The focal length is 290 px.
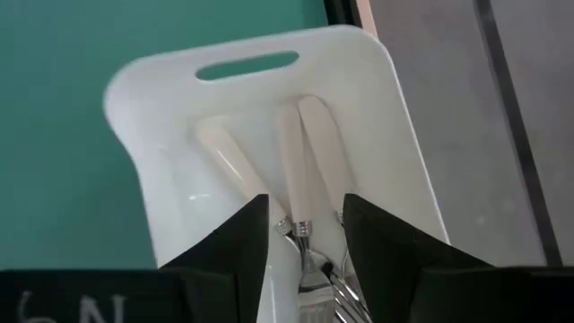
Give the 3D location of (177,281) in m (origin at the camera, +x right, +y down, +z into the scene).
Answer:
(-0.013, 0.014, 0.034)

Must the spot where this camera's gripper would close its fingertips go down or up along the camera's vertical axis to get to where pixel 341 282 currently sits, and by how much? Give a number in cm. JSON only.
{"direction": "down", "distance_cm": 6.6}

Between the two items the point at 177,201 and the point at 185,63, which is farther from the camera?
the point at 177,201

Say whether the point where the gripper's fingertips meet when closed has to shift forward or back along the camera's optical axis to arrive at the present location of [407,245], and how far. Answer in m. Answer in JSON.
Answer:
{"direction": "back", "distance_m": 0.041}

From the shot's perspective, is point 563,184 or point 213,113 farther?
point 563,184

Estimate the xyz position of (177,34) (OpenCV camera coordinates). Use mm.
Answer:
(-81, -93, 216)

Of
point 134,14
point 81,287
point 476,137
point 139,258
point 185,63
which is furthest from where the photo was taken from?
point 476,137

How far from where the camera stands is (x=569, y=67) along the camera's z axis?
3.903ft

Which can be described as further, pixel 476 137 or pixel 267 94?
pixel 476 137

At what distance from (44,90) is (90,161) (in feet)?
0.193

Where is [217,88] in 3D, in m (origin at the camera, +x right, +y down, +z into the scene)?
(-0.039, -0.041, 0.170)

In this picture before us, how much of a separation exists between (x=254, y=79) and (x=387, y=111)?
0.078m

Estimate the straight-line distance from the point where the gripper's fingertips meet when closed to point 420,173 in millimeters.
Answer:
71

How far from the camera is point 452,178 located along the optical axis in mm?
1038

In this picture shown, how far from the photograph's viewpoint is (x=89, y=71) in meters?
0.203

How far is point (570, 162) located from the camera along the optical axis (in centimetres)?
113.2

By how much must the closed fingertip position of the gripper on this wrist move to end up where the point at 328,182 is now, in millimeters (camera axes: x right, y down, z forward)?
(21, -2, 102)

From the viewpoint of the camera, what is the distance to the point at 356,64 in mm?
161

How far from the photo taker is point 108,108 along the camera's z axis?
0.125 meters

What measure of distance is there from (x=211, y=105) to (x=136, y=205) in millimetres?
84

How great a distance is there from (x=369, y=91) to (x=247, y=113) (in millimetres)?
87

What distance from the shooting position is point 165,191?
0.588 feet

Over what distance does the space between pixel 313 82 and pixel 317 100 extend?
2.6 centimetres

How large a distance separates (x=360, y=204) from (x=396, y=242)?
0.026 meters

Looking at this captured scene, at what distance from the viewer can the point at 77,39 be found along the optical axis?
20.4 centimetres

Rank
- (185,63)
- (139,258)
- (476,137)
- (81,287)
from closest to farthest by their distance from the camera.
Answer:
1. (81,287)
2. (185,63)
3. (139,258)
4. (476,137)

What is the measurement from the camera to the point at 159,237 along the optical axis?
150 mm
